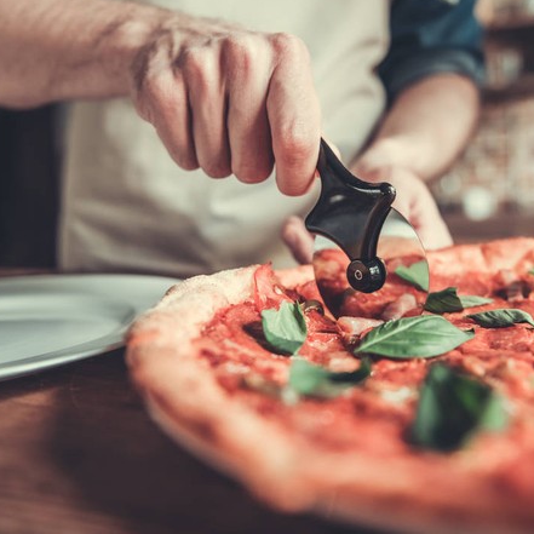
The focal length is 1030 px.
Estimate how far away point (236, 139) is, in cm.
58.3
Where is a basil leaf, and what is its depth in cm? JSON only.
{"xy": [413, 338], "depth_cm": 51.0}
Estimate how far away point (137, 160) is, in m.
0.86
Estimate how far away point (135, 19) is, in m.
0.66
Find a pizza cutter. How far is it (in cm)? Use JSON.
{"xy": [363, 247], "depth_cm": 57.9}
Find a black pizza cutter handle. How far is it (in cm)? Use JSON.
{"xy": [351, 218], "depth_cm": 57.8}
